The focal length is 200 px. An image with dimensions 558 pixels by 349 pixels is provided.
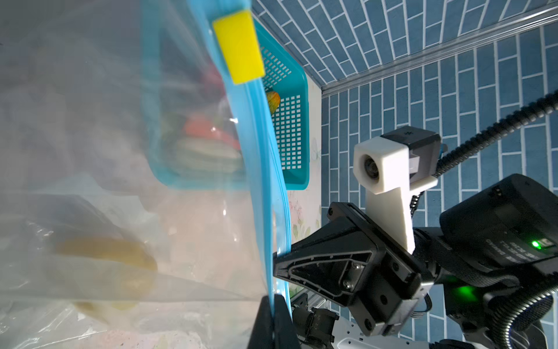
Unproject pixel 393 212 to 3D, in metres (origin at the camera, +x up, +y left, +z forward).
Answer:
(-0.015, -0.091, 0.145)

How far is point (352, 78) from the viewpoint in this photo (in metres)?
0.785

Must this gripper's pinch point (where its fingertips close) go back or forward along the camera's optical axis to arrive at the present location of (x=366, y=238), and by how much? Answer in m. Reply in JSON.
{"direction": "forward", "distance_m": 0.060}

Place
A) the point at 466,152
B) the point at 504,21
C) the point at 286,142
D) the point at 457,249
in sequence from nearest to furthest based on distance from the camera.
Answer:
the point at 466,152 → the point at 457,249 → the point at 286,142 → the point at 504,21

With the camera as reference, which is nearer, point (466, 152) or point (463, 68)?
point (466, 152)

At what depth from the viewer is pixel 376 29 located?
563 millimetres

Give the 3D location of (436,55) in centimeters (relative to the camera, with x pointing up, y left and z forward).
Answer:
(40.9, -53.4, 63.3)

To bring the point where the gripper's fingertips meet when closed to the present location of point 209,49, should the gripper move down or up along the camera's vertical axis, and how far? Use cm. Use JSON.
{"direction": "up", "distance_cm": 9.7}

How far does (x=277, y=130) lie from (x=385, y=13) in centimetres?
40.9

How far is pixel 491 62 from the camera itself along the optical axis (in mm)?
569

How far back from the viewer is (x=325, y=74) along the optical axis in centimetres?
77.3

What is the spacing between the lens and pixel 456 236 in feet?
0.529

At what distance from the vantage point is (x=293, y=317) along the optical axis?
0.546m

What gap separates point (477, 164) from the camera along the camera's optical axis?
0.580 meters

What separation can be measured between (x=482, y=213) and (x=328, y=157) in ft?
2.396

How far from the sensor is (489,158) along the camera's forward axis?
56.5cm

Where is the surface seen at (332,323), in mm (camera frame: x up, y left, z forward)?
(-304, -150, 478)

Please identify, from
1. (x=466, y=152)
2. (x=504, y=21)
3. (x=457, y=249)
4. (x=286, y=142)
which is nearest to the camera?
(x=466, y=152)

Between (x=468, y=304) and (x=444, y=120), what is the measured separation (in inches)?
25.94

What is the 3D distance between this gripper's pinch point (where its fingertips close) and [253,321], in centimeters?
27.5

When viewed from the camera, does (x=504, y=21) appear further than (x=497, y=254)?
Yes

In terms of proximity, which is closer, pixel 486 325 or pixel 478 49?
pixel 486 325

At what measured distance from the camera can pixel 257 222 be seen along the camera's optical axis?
99 mm

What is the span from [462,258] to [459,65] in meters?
0.750

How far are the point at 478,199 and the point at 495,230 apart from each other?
0.095 feet

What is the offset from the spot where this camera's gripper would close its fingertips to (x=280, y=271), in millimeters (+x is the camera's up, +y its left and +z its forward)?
(-9, -8, 61)

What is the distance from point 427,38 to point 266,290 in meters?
0.849
